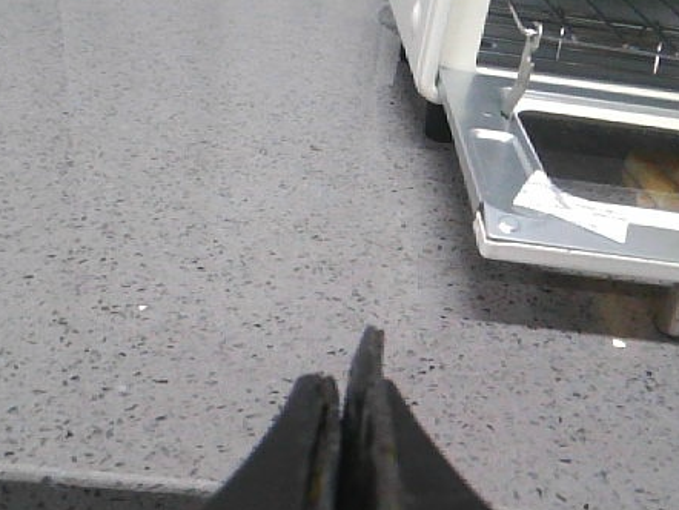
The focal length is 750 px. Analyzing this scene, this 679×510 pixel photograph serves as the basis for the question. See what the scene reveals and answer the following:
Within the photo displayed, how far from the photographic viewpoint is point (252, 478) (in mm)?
85

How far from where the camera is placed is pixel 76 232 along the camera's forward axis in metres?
0.270

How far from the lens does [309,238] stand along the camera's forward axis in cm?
28.8

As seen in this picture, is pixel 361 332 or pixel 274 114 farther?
pixel 274 114

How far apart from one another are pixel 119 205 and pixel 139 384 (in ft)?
0.345

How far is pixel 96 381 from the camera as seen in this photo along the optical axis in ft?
0.671

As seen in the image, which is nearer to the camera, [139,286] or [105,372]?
[105,372]

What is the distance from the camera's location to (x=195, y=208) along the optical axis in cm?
29.8

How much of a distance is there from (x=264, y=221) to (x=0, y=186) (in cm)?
10.1

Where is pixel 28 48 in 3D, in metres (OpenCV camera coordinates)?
(-0.177, -0.118, 0.436)

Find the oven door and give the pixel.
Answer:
(659, 226)

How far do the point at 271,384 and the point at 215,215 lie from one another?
0.331ft

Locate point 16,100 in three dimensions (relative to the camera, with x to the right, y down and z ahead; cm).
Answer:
(-15.5, -7.4, 36.8)

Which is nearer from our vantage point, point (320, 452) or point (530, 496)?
point (320, 452)

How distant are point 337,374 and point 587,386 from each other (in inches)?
3.06

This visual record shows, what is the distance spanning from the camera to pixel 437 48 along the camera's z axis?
0.362 m

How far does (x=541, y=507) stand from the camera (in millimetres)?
186

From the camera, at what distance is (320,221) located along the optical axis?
0.989 ft
